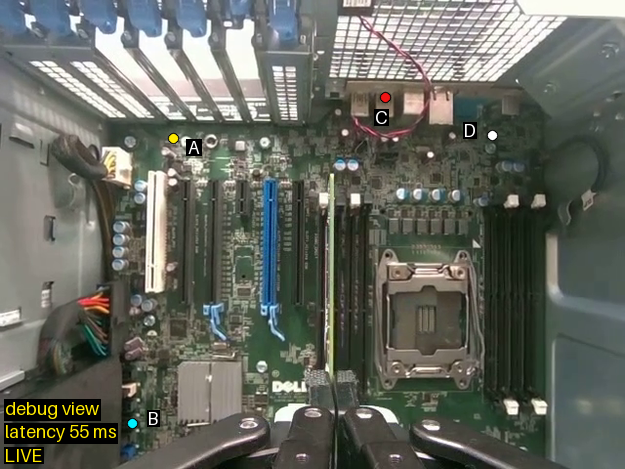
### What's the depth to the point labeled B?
roughly 10.8 inches

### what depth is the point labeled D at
roughly 11.6 inches

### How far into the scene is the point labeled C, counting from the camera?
roughly 10.8 inches

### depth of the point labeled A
roughly 11.3 inches

